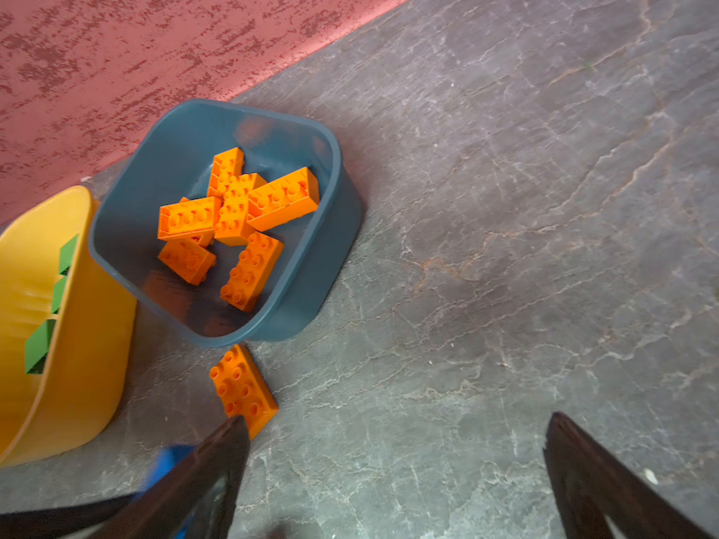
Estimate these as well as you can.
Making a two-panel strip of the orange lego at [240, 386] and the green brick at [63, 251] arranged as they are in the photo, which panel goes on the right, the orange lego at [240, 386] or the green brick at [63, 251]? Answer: the orange lego
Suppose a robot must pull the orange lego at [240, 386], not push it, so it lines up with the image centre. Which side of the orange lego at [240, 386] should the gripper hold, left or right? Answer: right
